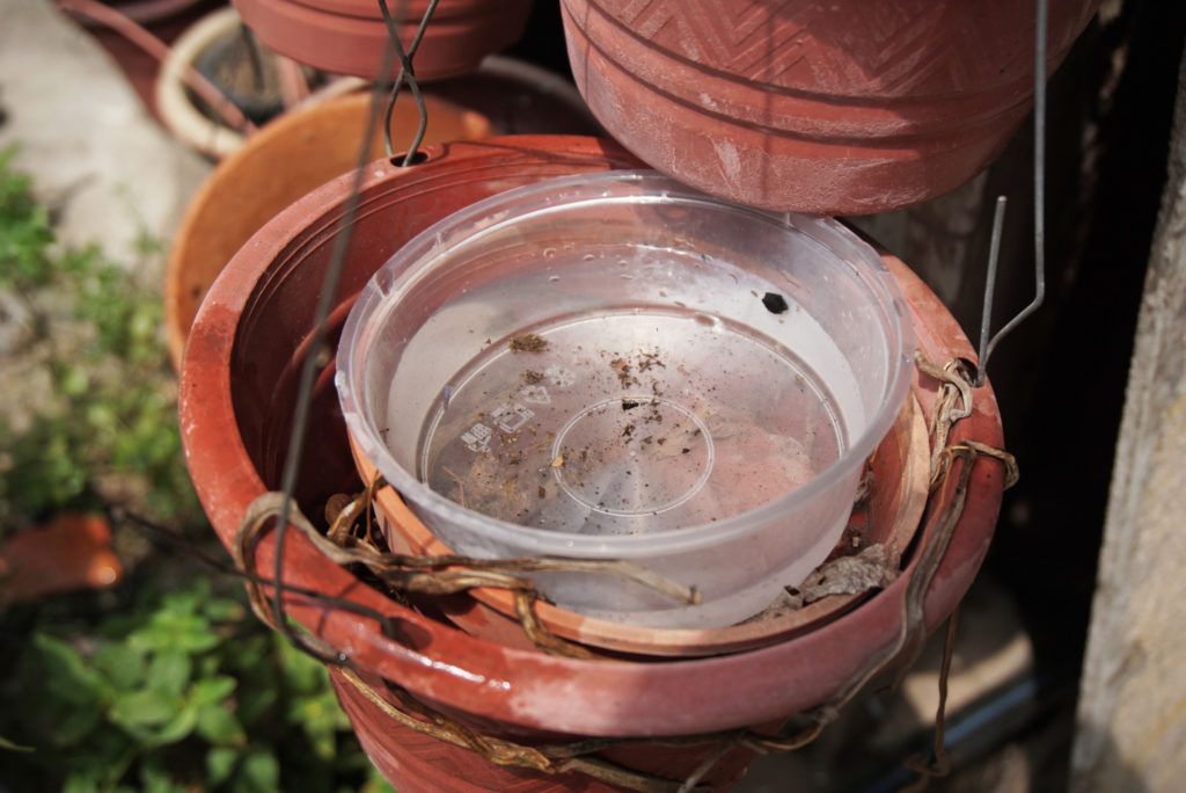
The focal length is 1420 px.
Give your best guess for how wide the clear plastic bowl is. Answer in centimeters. 16.4 centimeters
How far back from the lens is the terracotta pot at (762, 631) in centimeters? 34.2 centimeters
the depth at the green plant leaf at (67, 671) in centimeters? 51.8 centimeters
